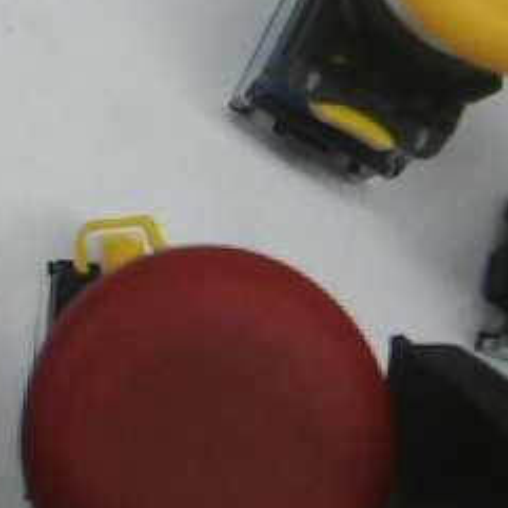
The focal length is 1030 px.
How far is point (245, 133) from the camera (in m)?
0.188
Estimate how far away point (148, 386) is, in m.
0.102
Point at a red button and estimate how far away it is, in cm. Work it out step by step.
Location: (207, 424)
Edge pixels: (24, 440), (391, 440)
Span in the image = 391 − 24 = 367 px
Physical span ≈ 3.7 cm
Distance from the camera = focal length × physical span / span in the image = 1030 × 3.7 / 367 = 10.4 cm
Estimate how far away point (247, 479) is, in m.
0.102
